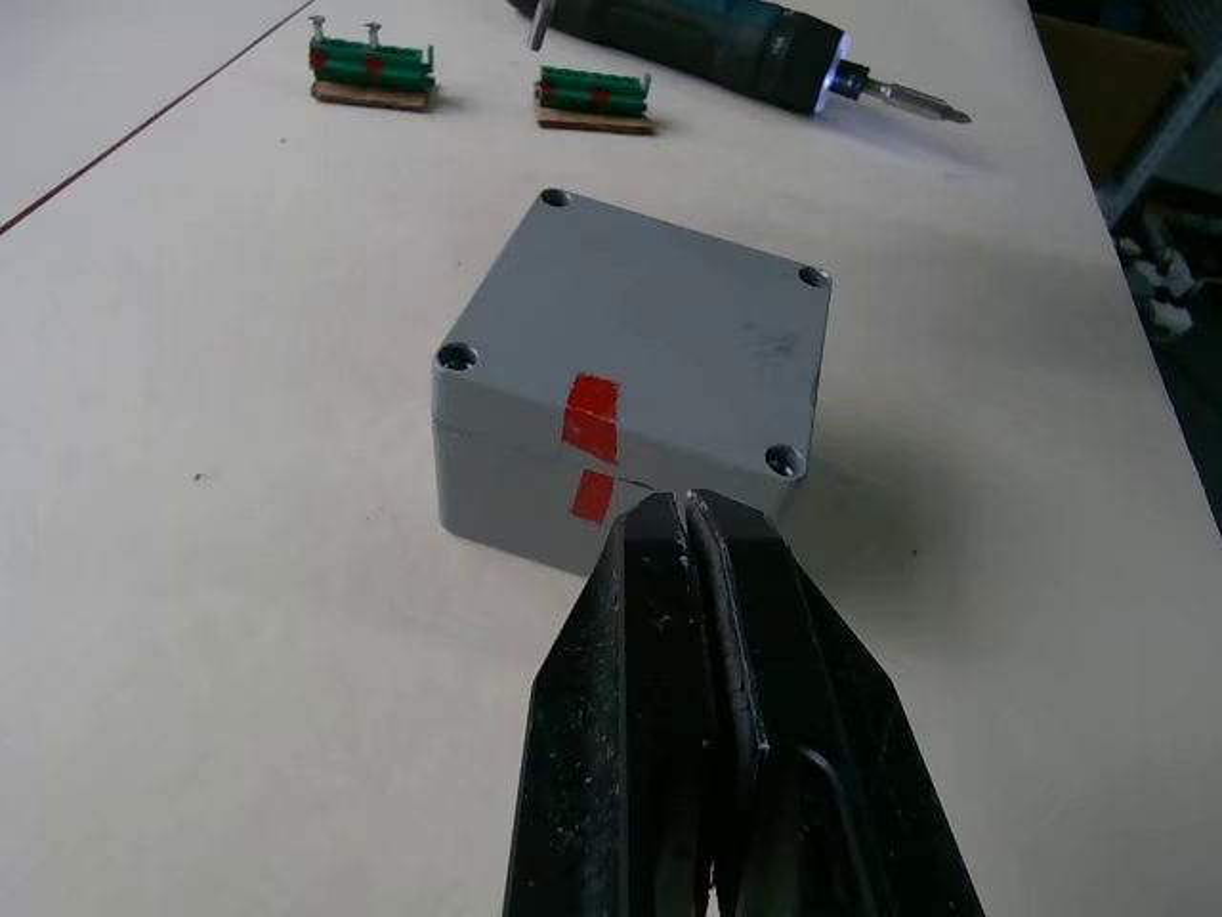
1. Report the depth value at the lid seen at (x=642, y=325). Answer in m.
The lid seen at (x=642, y=325) sits about 0.165 m away.
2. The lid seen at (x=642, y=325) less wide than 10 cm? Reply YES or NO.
YES.
